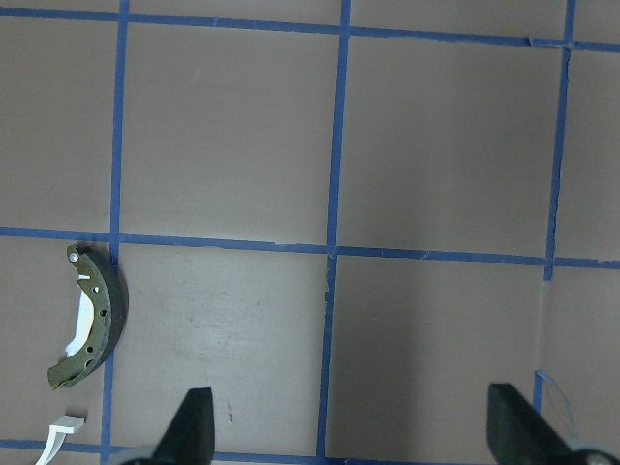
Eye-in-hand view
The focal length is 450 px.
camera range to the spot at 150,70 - 48.4 centimetres.
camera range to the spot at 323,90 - 48.7 centimetres.
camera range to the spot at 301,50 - 48.5 centimetres.
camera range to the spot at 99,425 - 50.1 centimetres.
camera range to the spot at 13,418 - 49.9 centimetres.
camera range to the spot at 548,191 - 49.4 centimetres.
